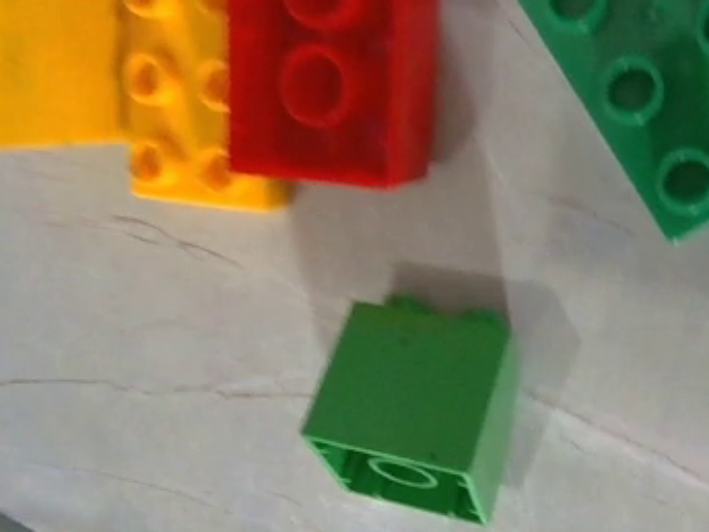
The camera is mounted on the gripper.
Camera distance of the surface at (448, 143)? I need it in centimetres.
15.6 centimetres.
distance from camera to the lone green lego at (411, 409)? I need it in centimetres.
14.0 centimetres.
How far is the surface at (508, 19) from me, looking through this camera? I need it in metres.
0.147 metres.
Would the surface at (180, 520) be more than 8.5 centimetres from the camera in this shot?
Yes.
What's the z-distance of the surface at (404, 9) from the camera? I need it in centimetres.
13.2 centimetres.
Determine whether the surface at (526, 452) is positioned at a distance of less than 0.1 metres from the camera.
No.
